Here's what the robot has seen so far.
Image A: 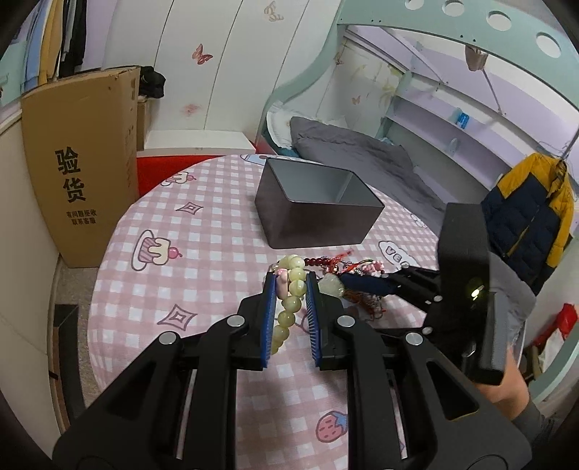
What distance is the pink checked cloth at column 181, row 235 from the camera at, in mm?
220
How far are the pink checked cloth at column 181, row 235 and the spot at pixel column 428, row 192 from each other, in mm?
1418
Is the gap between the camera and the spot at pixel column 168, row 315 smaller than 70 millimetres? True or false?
False
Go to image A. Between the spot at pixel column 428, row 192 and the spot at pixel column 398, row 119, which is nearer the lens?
spot at pixel column 428, row 192
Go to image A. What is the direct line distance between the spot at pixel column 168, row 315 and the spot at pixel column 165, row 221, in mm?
114
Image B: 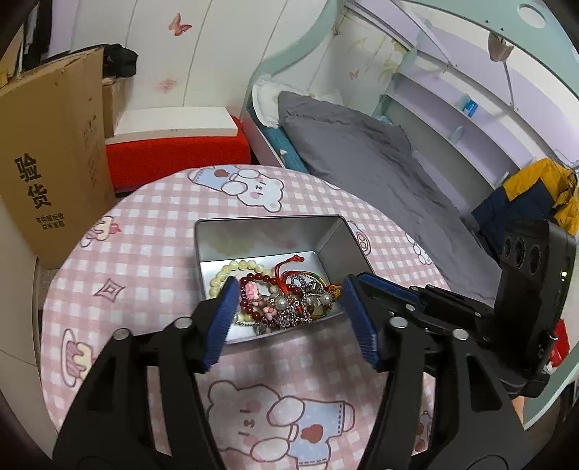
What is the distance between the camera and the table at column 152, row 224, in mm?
209
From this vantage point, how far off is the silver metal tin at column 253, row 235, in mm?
197
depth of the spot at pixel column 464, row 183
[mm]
1177
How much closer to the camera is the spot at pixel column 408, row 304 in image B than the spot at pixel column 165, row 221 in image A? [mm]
100
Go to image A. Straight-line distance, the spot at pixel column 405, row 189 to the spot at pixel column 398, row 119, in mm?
973
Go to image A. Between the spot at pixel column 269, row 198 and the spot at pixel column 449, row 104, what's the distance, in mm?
1848
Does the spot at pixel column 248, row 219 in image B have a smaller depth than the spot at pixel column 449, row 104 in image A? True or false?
True
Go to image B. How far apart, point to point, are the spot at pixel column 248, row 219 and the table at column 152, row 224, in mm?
120
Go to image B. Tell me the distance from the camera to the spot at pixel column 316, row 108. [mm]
1120
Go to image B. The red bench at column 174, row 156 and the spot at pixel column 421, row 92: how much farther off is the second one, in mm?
391
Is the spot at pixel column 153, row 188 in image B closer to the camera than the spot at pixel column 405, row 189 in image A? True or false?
True
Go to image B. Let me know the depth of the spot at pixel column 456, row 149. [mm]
1199
